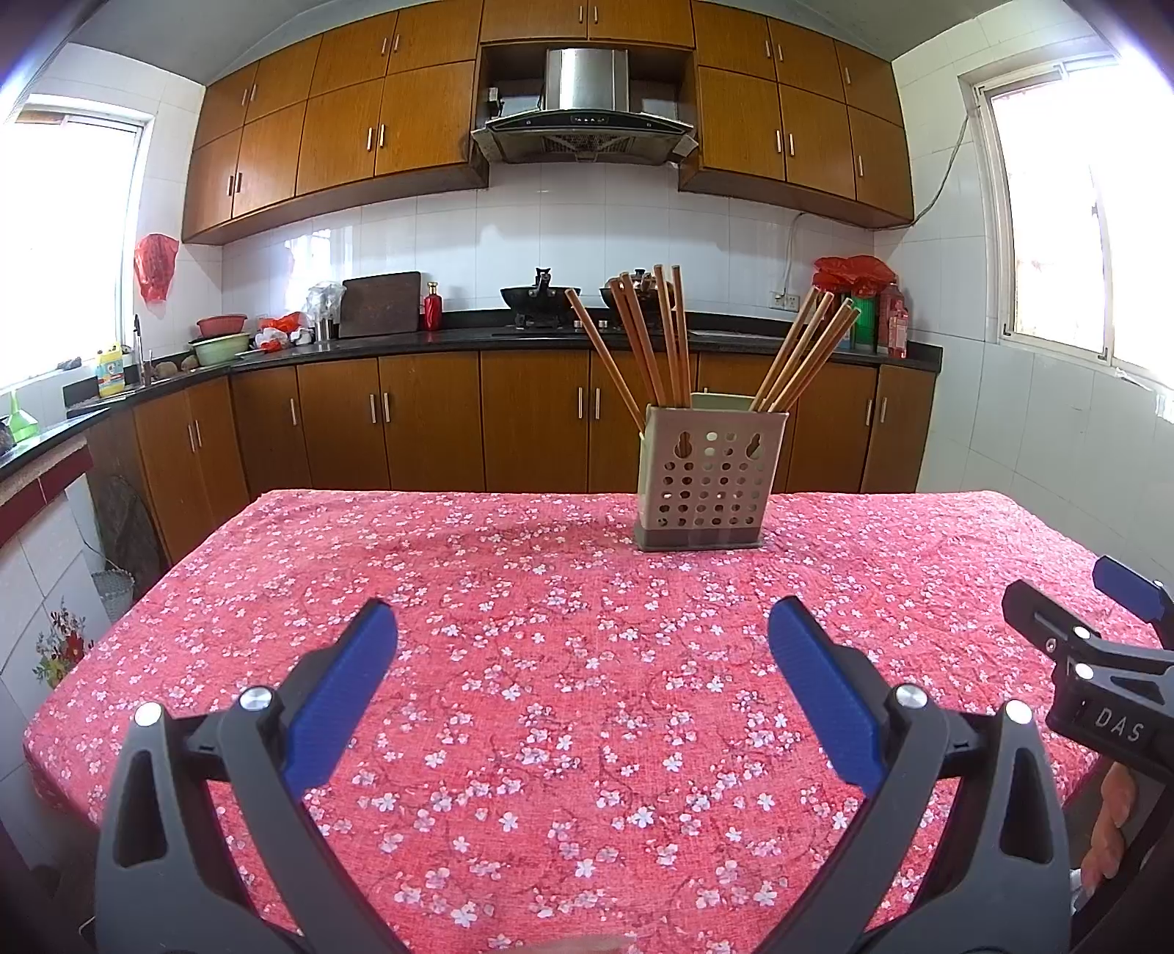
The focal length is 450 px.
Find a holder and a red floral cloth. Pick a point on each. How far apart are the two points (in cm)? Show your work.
Holder: pixel (711, 455), depth ≈ 40.2 cm
Red floral cloth: pixel (585, 746), depth ≈ 22.2 cm
Offset across the image ≈ 20.7 cm
Depth offset = 40.2 − 22.2 = 18.0 cm
Straight-line distance = √(offset across the image² + depth offset²) = √(20.7² + 18.0²) = 27.4 cm
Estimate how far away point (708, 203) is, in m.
1.82
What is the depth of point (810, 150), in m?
1.38
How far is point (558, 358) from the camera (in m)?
1.51
